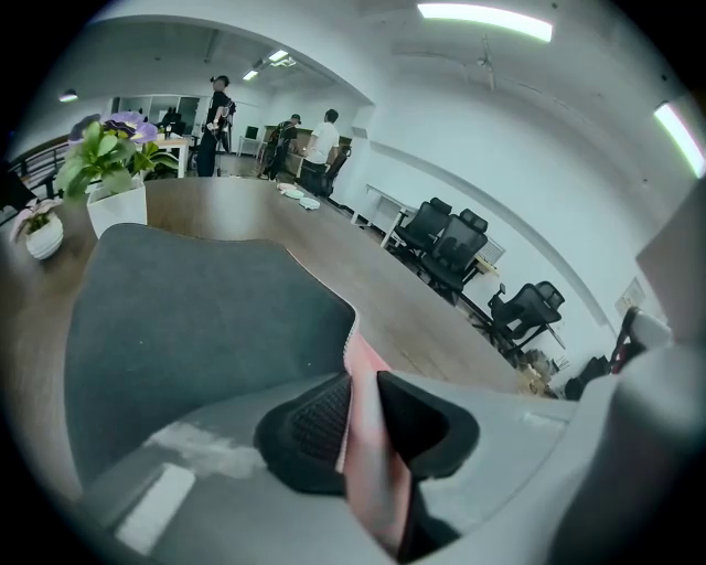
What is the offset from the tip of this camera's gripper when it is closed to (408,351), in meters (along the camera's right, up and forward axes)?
(0.049, -0.018, 0.061)

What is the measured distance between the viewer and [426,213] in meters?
2.119

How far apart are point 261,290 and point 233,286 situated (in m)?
0.026

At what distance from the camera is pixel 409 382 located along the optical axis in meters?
0.078

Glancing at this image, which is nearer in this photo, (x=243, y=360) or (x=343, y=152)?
(x=243, y=360)

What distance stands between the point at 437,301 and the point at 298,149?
458.6cm

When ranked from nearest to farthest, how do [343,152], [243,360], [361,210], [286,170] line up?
[243,360] → [343,152] → [361,210] → [286,170]

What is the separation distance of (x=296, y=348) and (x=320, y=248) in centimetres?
17.7

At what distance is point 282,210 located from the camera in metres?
0.307

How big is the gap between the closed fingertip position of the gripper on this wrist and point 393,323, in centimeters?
9.2

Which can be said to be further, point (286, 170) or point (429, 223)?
point (286, 170)

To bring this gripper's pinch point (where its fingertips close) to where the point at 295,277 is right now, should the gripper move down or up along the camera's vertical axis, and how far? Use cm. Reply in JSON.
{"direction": "up", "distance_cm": 6.1}

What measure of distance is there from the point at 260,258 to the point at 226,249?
1.74 inches

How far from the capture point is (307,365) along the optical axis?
10.7 centimetres

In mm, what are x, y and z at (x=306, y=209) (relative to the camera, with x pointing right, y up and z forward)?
(-119, 181, 359)

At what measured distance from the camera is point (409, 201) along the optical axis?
2.402m

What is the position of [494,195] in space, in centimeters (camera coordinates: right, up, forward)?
(174.9, 114.9, 159.3)

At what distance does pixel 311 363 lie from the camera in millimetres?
108

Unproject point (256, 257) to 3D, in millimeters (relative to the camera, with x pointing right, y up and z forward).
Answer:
(-97, 28, 145)

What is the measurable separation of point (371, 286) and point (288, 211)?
0.237 meters

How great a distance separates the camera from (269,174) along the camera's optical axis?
2.811 m

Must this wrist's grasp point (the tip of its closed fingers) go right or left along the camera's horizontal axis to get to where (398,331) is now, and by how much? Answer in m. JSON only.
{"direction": "right", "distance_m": 0.041}

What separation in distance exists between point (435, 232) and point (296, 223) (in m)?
2.230

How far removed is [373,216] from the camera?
9.702ft

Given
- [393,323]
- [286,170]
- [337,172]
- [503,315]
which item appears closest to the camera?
[393,323]

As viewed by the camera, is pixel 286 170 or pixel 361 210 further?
pixel 286 170

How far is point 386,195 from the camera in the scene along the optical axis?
6.849ft
